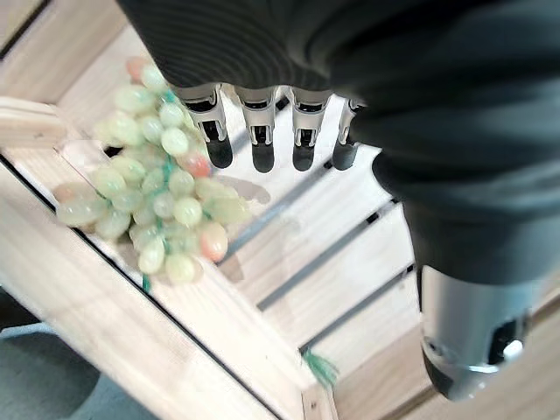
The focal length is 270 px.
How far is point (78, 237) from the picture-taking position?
8.10 inches

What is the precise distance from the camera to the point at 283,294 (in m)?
0.309

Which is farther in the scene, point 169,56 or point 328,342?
point 328,342

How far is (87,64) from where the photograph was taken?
0.240 metres

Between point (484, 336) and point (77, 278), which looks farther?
point (77, 278)

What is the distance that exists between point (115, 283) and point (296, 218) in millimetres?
169

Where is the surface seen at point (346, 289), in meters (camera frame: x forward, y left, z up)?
(0.305, -0.068, -0.070)

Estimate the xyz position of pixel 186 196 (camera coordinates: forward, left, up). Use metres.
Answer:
(0.227, 0.081, 0.025)

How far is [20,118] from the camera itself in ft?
0.696

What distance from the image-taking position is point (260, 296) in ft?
1.014

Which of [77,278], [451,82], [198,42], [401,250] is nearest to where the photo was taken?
[451,82]

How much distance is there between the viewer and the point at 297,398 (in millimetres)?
285

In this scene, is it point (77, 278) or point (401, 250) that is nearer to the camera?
point (77, 278)

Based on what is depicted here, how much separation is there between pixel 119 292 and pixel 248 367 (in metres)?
0.134

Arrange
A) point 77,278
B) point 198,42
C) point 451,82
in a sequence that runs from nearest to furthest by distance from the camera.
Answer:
point 451,82 < point 198,42 < point 77,278

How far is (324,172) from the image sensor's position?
27.6 cm

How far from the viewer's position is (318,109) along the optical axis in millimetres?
137

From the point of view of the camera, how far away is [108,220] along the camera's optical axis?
0.217 m

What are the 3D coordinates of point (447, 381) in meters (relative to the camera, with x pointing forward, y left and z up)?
(0.076, -0.045, -0.042)

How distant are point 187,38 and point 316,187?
22.0 cm

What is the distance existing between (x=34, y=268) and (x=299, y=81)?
0.642 feet

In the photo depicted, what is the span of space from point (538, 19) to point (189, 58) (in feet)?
0.243

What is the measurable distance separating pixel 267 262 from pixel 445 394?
230mm
